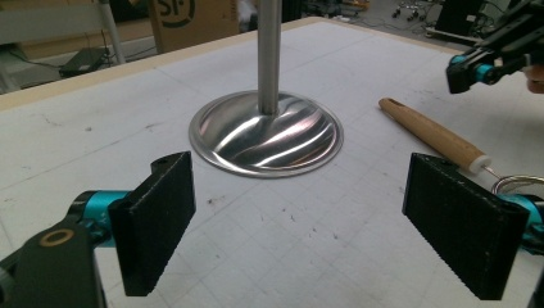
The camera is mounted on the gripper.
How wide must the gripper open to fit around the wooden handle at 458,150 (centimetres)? About 1.9 cm, judging by the image.
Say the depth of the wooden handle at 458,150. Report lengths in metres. 0.233 m from the camera.
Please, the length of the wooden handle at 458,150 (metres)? Approximately 0.120 m.
